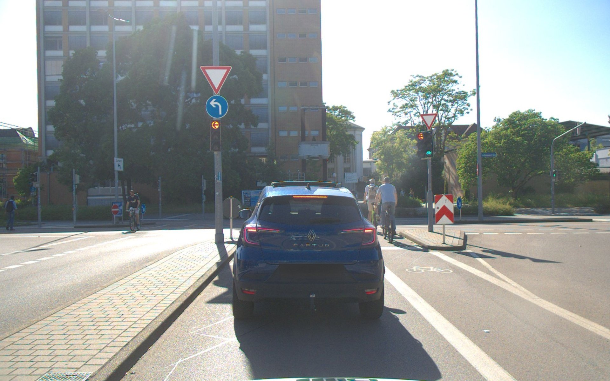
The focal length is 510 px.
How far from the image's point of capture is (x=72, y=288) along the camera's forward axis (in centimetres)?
816

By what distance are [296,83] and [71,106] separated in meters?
37.8

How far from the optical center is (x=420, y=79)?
66674 millimetres

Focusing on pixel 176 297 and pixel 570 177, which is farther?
pixel 570 177

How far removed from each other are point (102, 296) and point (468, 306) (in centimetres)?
486

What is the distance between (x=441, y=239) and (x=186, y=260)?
23.3 feet

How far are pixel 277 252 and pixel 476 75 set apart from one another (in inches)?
883

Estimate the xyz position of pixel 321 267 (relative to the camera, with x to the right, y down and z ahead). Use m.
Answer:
(0.12, 0.84, 5.61)

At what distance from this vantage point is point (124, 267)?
10.3 meters

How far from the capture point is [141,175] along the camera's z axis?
165ft

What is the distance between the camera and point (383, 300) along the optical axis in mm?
5813

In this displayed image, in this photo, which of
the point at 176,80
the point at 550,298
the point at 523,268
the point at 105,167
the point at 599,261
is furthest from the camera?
the point at 176,80

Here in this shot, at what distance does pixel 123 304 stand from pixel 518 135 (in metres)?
42.4

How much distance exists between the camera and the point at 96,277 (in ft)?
30.2

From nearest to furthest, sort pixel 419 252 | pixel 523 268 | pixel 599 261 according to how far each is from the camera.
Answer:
pixel 523 268 < pixel 599 261 < pixel 419 252

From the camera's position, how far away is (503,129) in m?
46.1

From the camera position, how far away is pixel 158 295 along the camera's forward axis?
684 centimetres

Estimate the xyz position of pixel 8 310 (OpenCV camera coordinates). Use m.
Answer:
(-4.00, 1.55, 6.80)

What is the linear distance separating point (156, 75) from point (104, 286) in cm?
4565

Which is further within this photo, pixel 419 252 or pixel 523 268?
pixel 419 252

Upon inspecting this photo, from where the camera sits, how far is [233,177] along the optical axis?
5367 centimetres

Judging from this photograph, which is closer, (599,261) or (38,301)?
(38,301)

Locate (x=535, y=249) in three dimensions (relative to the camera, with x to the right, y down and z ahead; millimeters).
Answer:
(5739, 1502, 13082)
